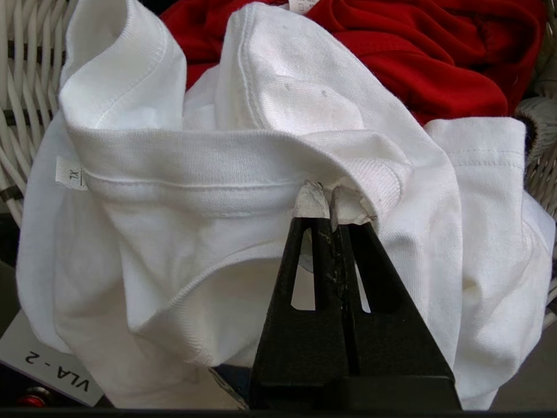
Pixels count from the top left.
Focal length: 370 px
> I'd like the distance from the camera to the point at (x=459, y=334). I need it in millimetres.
About 156 millimetres
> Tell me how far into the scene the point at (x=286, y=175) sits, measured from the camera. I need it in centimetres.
About 12.2 centimetres
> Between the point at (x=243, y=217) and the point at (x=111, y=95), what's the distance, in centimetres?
About 6.6 centimetres
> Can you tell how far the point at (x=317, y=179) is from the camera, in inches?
About 4.7 inches
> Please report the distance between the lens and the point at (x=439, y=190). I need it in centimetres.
About 14.4 centimetres
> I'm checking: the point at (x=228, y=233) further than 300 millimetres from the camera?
No
